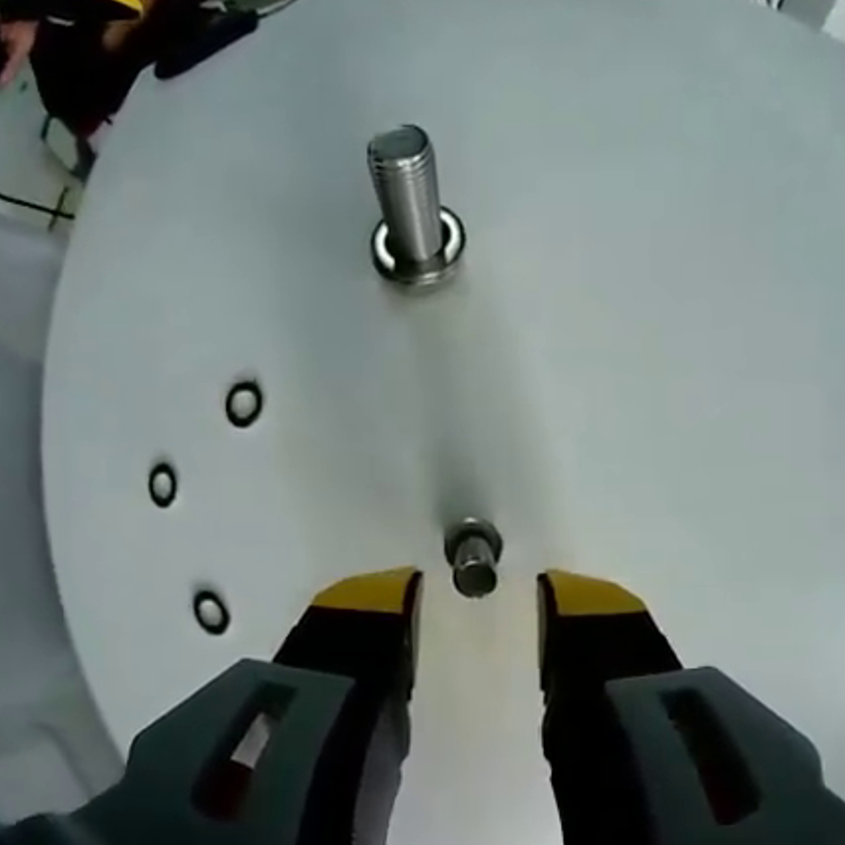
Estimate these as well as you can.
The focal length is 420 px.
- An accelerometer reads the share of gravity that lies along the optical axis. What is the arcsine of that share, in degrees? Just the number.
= 77
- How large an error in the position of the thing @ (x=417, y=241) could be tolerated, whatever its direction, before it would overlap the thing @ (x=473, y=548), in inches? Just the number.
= 3.2
